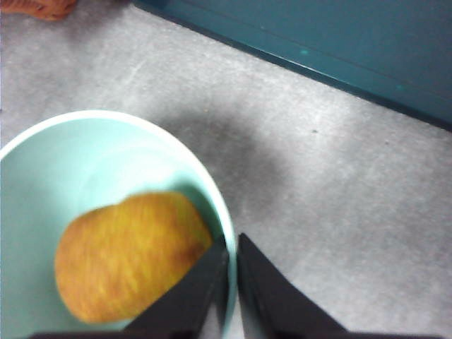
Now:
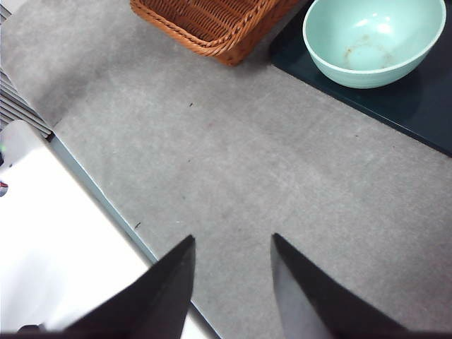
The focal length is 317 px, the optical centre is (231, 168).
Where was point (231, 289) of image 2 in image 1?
out of view
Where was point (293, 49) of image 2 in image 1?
out of view
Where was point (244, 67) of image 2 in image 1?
[79, 17]
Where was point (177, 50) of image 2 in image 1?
out of view
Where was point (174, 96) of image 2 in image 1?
out of view
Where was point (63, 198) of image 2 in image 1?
out of view
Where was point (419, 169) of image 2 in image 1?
[442, 182]
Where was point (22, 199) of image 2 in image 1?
out of view
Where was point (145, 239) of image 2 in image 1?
out of view
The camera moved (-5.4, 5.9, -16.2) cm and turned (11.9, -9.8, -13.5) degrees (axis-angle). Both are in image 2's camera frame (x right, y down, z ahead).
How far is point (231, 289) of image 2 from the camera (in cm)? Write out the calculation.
Match in image 1: out of view, so can't triangulate
Depth ≈ 29.5 cm
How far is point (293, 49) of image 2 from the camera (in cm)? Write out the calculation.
Match in image 1: out of view, so can't triangulate
Depth ≈ 37.5 cm
